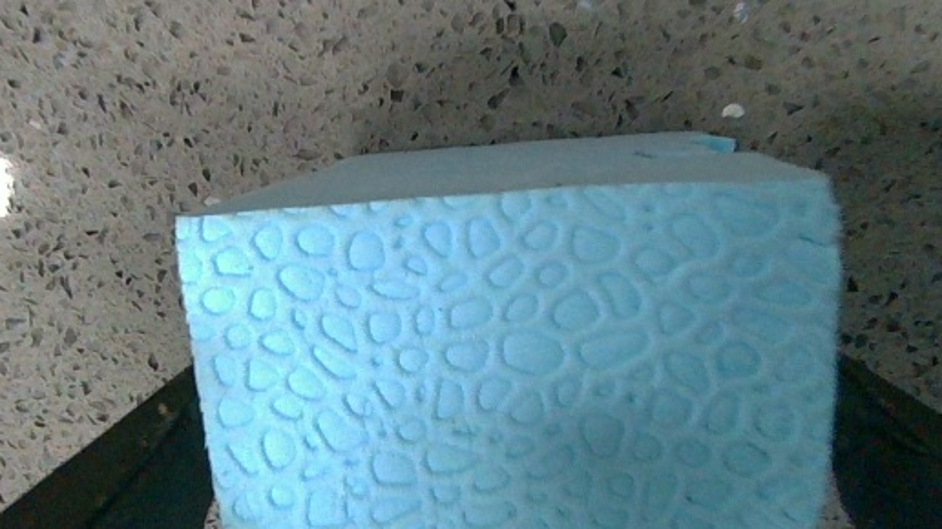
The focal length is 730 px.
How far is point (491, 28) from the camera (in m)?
0.12
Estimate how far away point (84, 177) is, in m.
0.13
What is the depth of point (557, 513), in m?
0.07
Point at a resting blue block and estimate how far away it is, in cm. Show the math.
Position in the image: (515, 383)
Endpoints: (199, 383), (833, 383)
Size in pixels = 833 − 199 = 634 px
Actual size ≈ 5.7 cm
Distance from the camera = focal length × actual size ÷ size in pixels = 730 × 5.7 ÷ 634 = 6.6 cm
